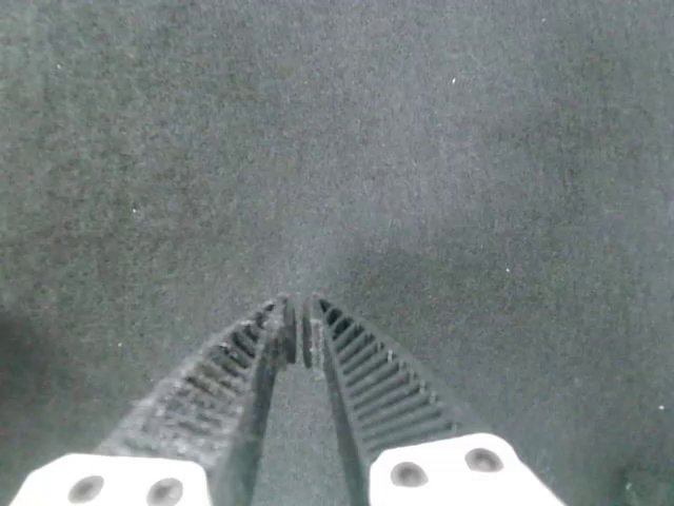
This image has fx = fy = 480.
Q: Tell me: pixel (46, 176) or pixel (110, 451), which is nearer the camera?
Options: pixel (110, 451) | pixel (46, 176)
A: pixel (110, 451)
Q: Checking: how far is pixel (566, 318) from my camera right now?
Options: 17.8 centimeters | 27.6 centimeters
A: 17.8 centimeters
Q: Camera-to-pixel (637, 191) range?
Options: 8.6 centimeters | 12.6 centimeters | 18.6 centimeters
A: 18.6 centimeters
Q: Between pixel (46, 176) and pixel (197, 180), what's the distance?
Options: 10.0 centimeters | 5.4 centimeters
A: 5.4 centimeters
